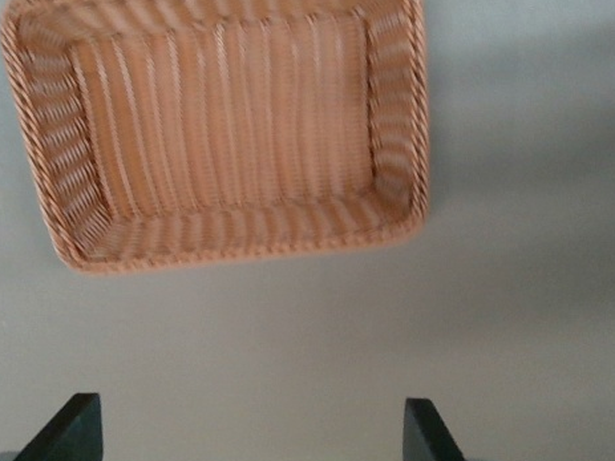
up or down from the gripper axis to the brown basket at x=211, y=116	up
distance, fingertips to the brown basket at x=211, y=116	38 centimetres
